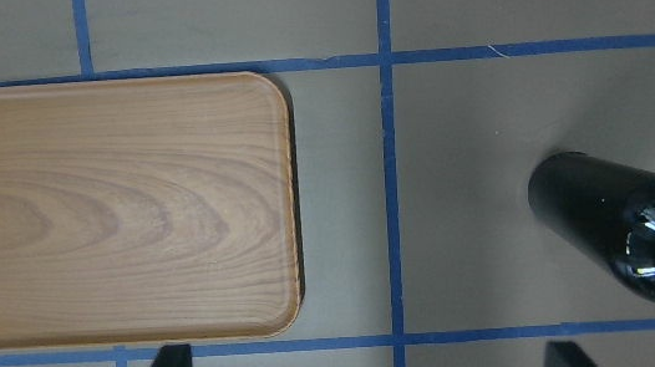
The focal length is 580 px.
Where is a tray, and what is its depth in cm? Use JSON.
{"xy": [118, 210], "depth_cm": 48.7}
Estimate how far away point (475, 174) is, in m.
0.481
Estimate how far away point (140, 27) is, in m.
0.467
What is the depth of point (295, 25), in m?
0.466
